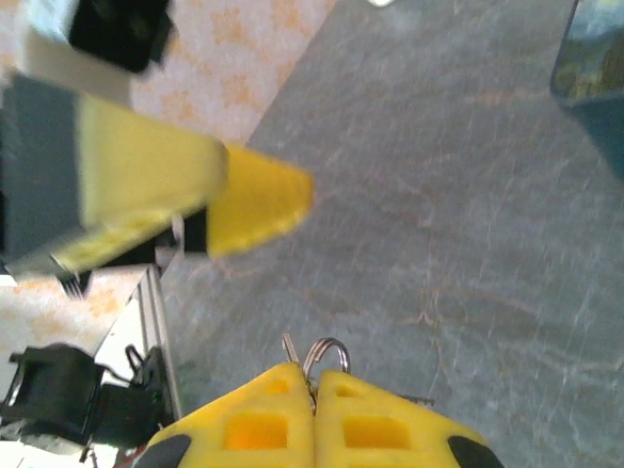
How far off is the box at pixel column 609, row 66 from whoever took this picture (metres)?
0.152 metres
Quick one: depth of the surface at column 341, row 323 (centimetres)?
31.0 centimetres
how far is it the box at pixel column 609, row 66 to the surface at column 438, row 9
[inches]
11.1 inches
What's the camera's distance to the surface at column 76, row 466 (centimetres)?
57.7 centimetres
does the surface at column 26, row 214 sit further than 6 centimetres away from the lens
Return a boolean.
true
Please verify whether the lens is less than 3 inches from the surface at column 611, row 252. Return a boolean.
false
